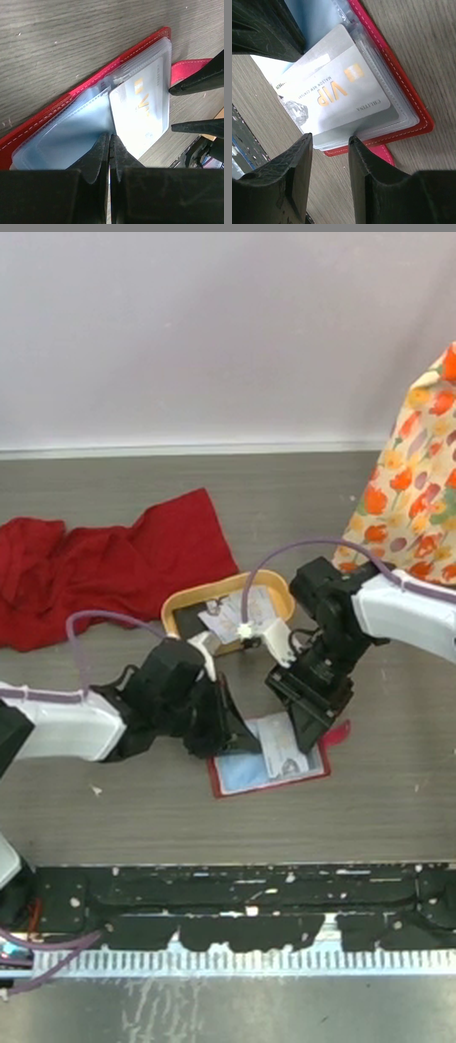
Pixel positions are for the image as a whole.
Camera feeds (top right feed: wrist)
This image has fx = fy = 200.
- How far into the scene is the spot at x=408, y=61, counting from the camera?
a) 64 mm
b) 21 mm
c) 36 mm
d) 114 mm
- d)
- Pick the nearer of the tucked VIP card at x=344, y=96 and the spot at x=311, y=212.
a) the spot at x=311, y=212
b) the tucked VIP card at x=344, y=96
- b)
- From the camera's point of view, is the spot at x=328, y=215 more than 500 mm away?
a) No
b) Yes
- a)
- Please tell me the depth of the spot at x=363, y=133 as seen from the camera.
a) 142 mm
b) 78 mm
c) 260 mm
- a)
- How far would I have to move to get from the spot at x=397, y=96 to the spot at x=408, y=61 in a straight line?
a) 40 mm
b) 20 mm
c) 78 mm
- b)
